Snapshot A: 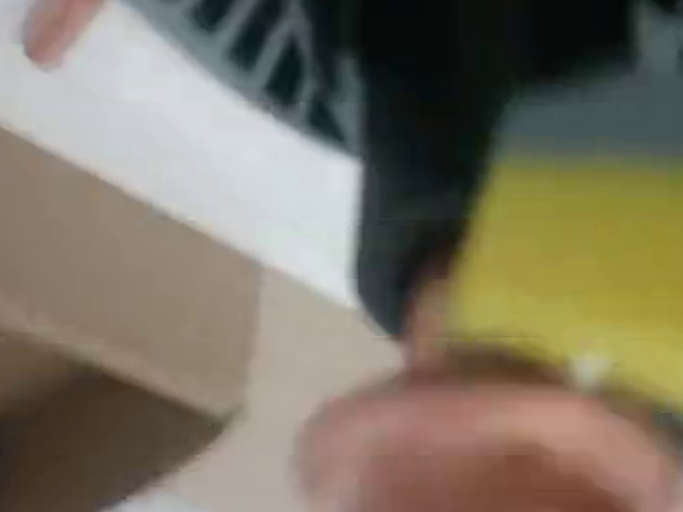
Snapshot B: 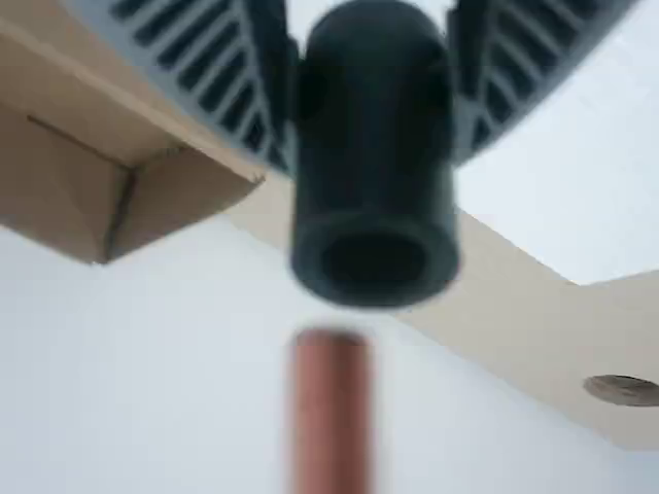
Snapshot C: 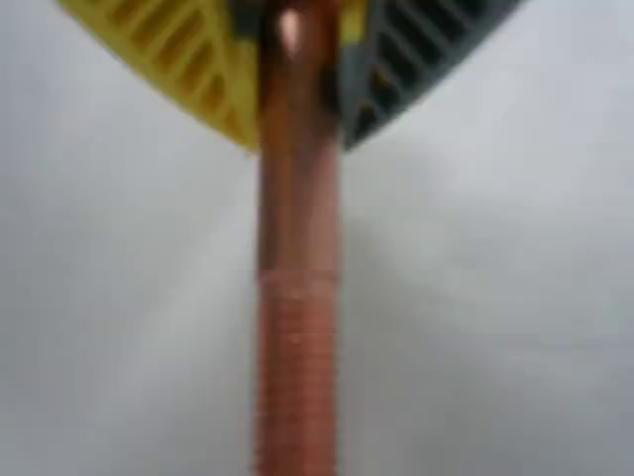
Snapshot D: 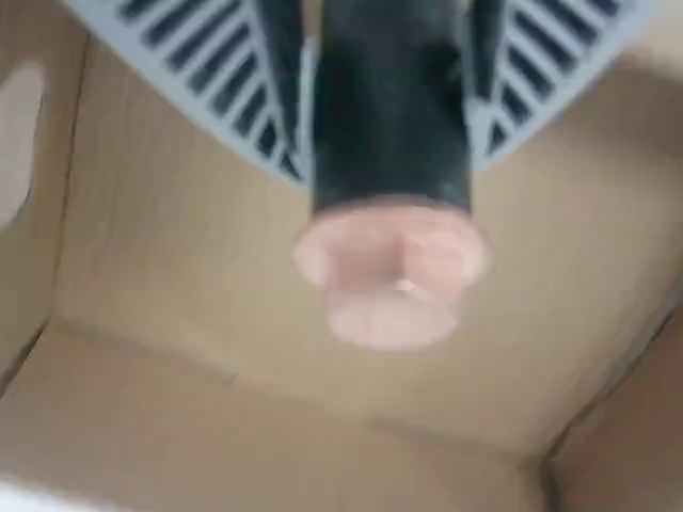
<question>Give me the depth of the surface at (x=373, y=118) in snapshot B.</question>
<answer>Depth: 0.125 meters.</answer>
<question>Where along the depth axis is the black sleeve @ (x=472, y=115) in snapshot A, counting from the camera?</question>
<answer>It's roughly 0.092 meters from the lens.</answer>
